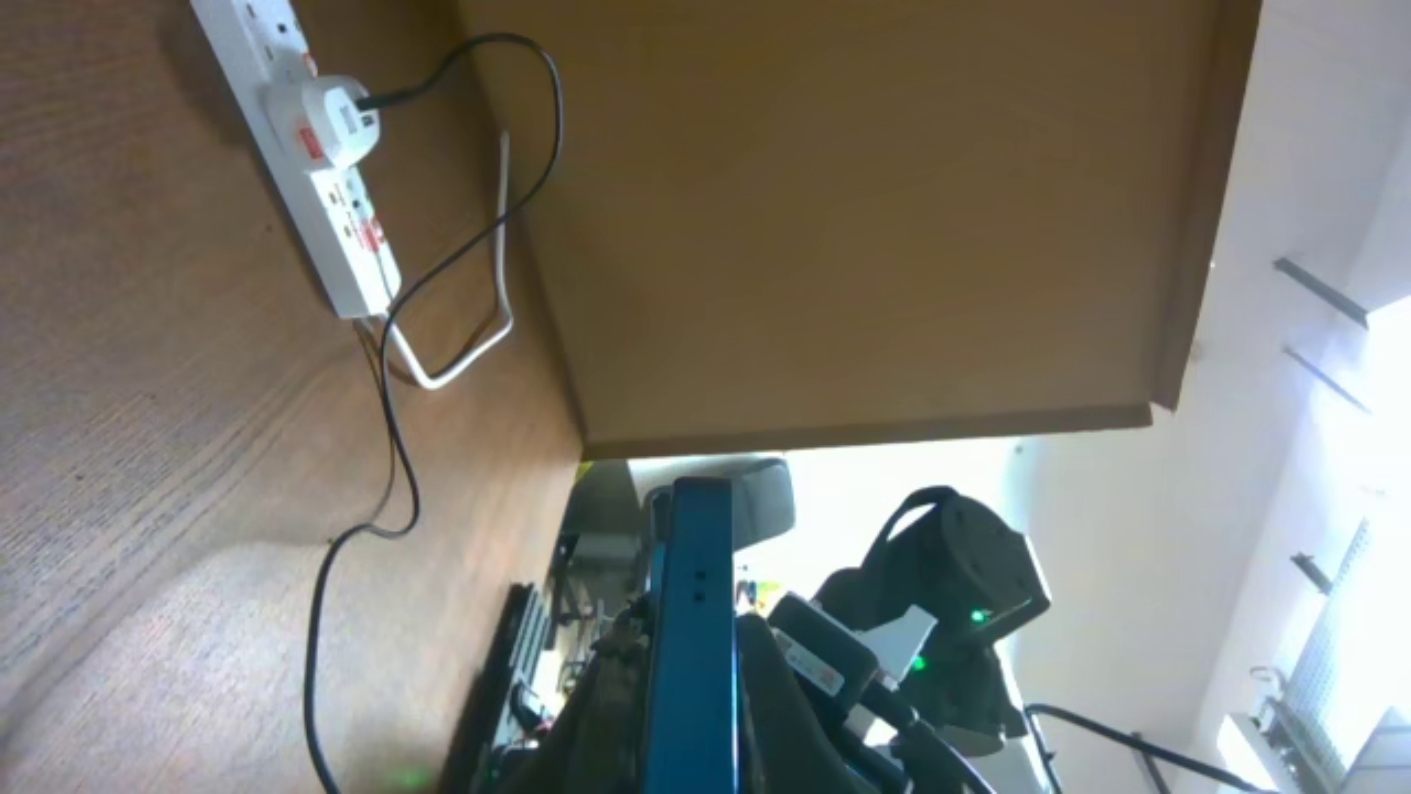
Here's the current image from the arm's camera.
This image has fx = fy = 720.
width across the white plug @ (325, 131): 0.06 meters
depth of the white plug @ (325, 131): 0.42 meters
